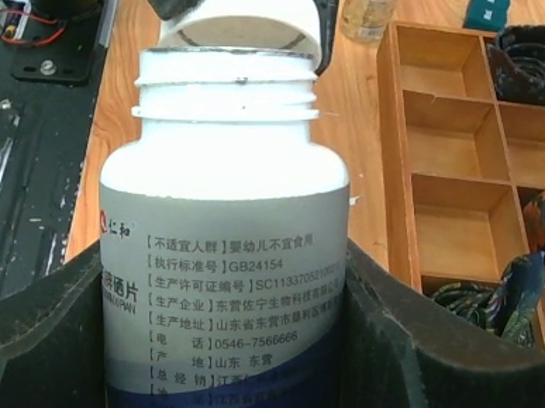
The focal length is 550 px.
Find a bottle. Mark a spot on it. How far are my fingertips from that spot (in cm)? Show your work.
Where the fingertips would meet: at (228, 244), depth ≈ 14.9 cm
Bottle: at (223, 207), depth ≈ 8.8 cm
Ahead = object depth - fingertip depth = 8.8 - 14.9 = -6.1 cm
Right of the fingertips ≈ 0.2 cm
Down from the fingertips ≈ -1.4 cm
Distance = sqrt(ahead^2 + right^2 + down^2) = sqrt((-6.1)^2 + 0.2^2 + (-1.4)^2) = 6.3 cm
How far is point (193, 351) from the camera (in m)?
0.092
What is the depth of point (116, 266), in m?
0.098
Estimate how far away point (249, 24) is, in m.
0.116
